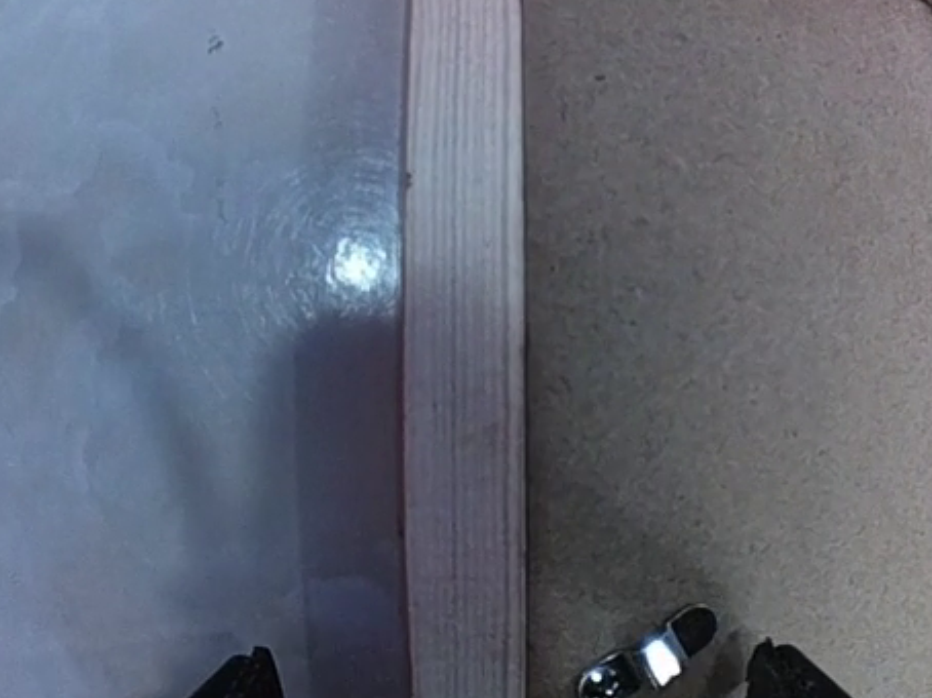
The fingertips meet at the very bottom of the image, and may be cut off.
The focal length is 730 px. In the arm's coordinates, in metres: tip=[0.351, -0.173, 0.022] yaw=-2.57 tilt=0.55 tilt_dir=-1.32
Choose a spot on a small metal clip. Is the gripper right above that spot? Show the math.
Small metal clip: pixel (653, 662)
Spot straight below the gripper: (511, 692)
Error right in the image: about 0.023 m
Error up in the image: about 0.001 m
Image right, in the arm's axes = (cos(yaw), sin(yaw)) = (cos(-2.57), sin(-2.57)) = (-0.841, -0.541)
Image up, in the arm's axes = (-sin(yaw), cos(yaw)) = (0.541, -0.841)
Move = error right * image right + error up * image up = 0.023 * (-0.841, -0.541) + 0.001 * (0.541, -0.841) = (-0.019, -0.013) m
New position = tip + move = (0.351, -0.173) + (-0.019, -0.013) = (0.332, -0.186) m
Distance to move = sqrt((-0.019)^2 + (-0.013)^2) = 0.023 m
Lined up (within 0.02 m)? 0.023 >= 0.02, so no
